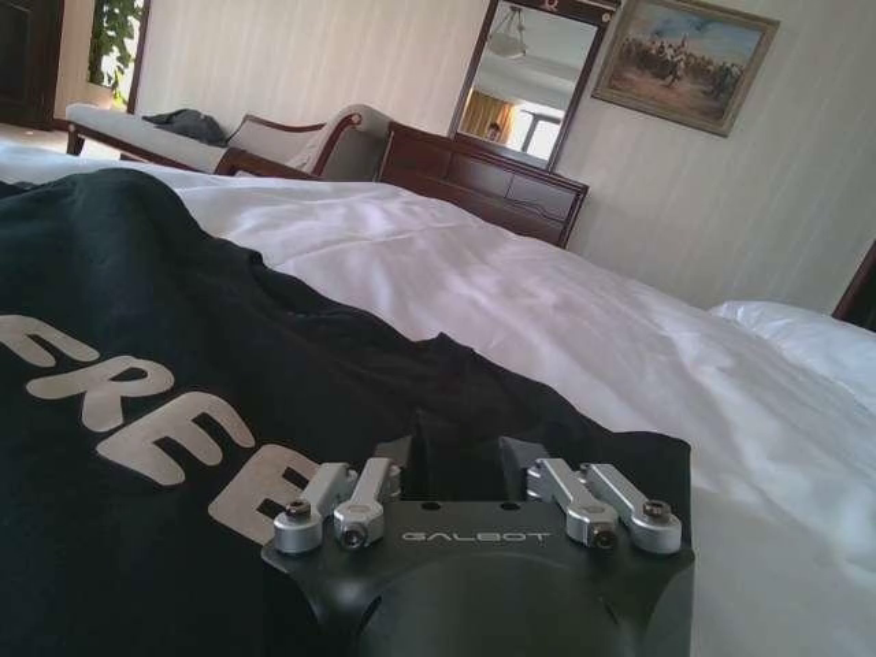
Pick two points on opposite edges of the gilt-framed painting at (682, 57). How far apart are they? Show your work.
Actual size ≈ 80.0 cm
Opposite edges: (614, 37), (753, 79)
Apparent size = √((753 - 614)² + (79 - 37)²) = 145 px
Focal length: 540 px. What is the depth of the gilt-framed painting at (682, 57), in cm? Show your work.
Depth = focal length × actual size / apparent size = 540 × 80.0 / 145 = 297.9 cm
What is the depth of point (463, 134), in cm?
337.8
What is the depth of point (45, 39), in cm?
399.7
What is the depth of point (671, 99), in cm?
307.8
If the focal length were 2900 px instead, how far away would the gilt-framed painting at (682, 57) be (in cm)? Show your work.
Depth = focal length × actual size / apparent size = 2900 × 80.0 / 145 = 1600.0 cm
